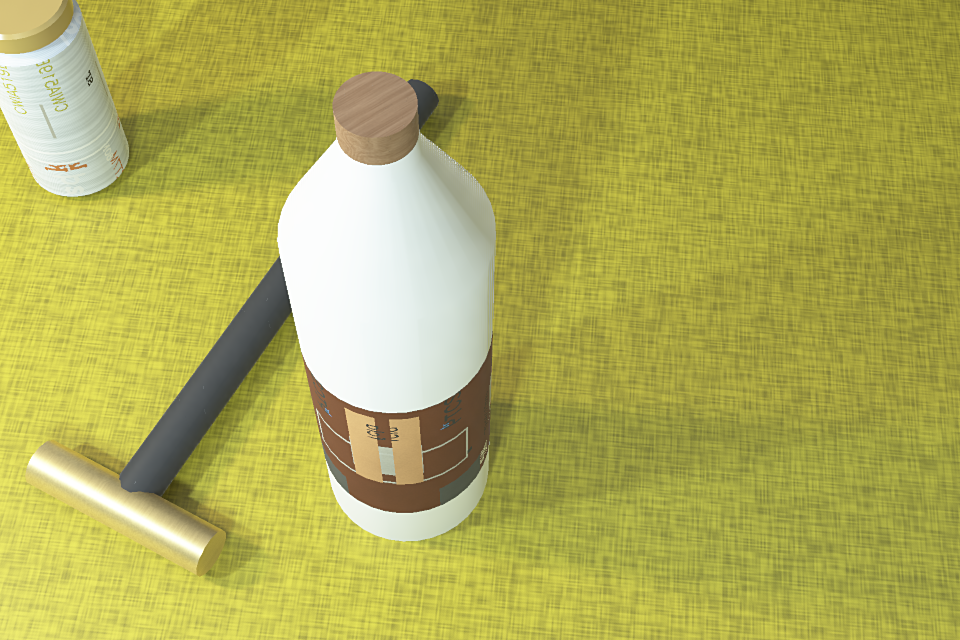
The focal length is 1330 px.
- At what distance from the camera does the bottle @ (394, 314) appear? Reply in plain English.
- 51.2 centimetres.
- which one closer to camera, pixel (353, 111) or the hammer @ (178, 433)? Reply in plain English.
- Pixel (353, 111), by the look of it.
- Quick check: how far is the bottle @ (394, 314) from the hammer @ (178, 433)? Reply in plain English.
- approx 25.3 centimetres
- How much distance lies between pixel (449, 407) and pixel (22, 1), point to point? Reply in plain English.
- My estimate is 33.5 centimetres.
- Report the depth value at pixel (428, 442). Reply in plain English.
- Around 61.3 centimetres.
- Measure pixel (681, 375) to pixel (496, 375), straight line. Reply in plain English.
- I'd say 10.7 centimetres.
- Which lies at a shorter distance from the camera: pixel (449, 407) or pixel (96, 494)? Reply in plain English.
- Looks like pixel (449, 407).
